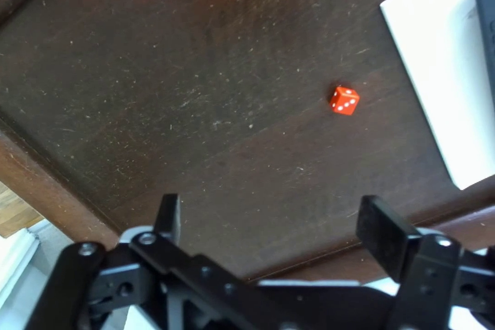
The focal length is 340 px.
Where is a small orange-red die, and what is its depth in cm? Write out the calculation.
Pixel: (345, 99)
Edge pixels: (339, 113), (349, 89)
Span in the image = √((349 − 339)² + (113 − 89)²) = 26 px
True span ≈ 2.0 cm
Depth = focal length × true span ÷ span in the image = 340 × 2.0 ÷ 26 = 26.2 cm
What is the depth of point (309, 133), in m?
0.29
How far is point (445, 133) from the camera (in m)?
0.28
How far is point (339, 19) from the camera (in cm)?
24.1
